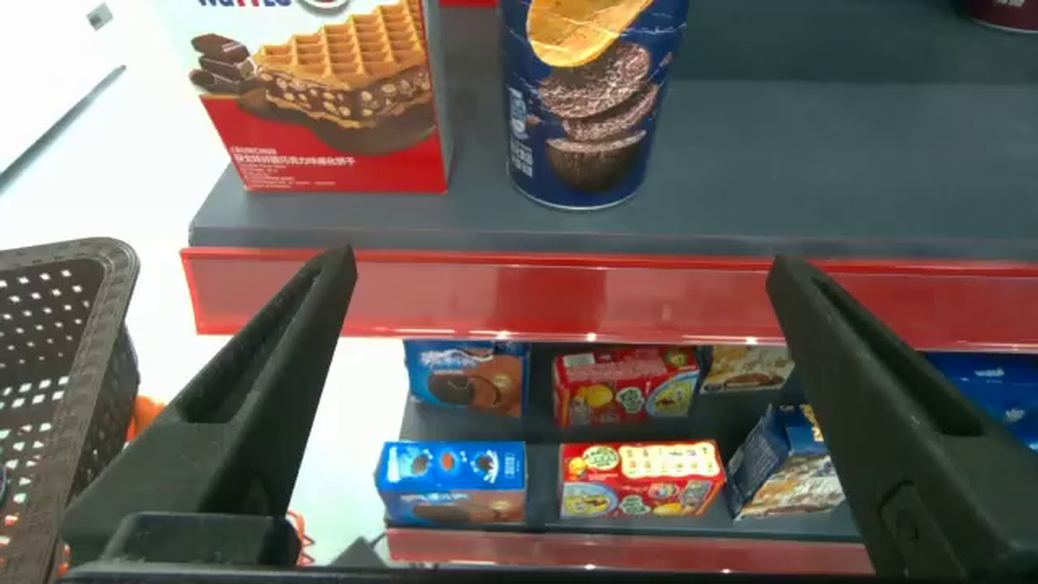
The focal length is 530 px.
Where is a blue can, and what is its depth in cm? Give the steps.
Position in the image: (587, 98)
Opposite edges: (506, 105), (660, 105)
Size in the image = 660 - 506 = 154 px
True size ≈ 6.2 cm
Distance = focal length × true size / size in the image = 530 × 6.2 / 154 = 21.3 cm
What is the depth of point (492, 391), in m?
0.584
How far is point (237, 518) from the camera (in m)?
0.064
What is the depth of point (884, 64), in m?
0.317
